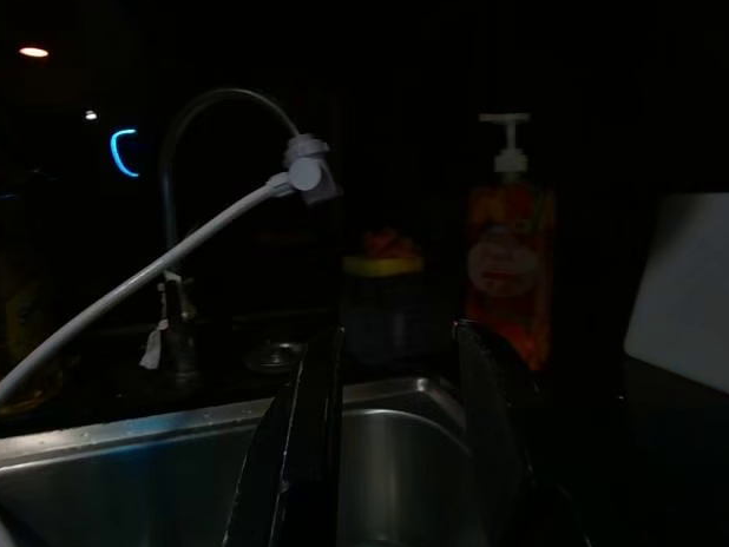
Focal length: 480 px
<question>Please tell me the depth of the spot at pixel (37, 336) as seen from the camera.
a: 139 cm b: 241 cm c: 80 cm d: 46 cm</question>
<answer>d</answer>
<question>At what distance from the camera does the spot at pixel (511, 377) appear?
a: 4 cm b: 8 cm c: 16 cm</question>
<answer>b</answer>
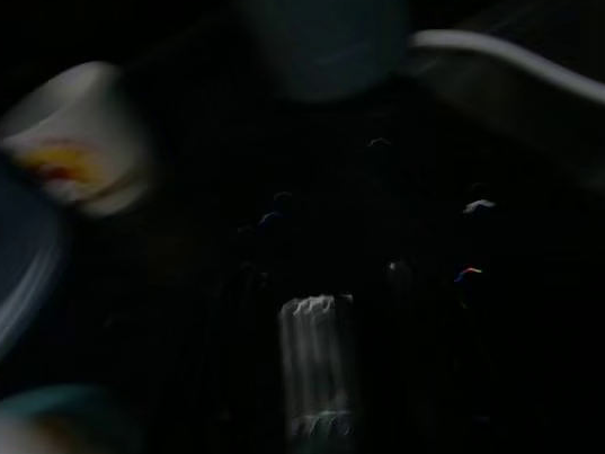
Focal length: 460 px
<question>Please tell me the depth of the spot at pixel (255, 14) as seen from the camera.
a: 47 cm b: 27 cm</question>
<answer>b</answer>
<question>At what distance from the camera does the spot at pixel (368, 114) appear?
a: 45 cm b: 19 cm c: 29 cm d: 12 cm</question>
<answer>c</answer>
